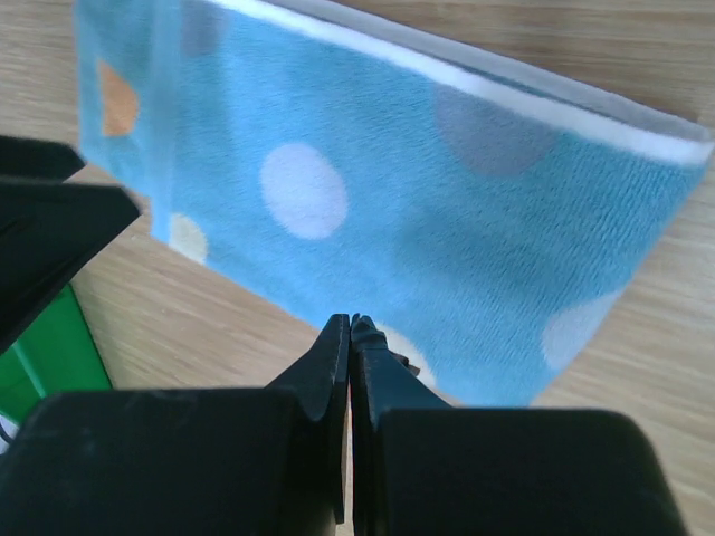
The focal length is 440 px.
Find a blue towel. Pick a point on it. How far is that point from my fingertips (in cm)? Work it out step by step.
Where the fingertips would meet: at (350, 320), depth ≈ 14.9 cm
Blue towel: at (349, 161), depth ≈ 18.1 cm
Forward = object depth - fingertip depth = 18.1 - 14.9 = 3.2 cm
Right of the fingertips ≈ -0.1 cm
Down from the fingertips ≈ -6.2 cm
Distance = sqrt(forward^2 + right^2 + down^2) = sqrt(3.2^2 + (-0.1)^2 + (-6.2)^2) = 7.0 cm
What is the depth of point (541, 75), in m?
0.141
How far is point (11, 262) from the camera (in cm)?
13.9
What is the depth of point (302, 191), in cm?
19.7
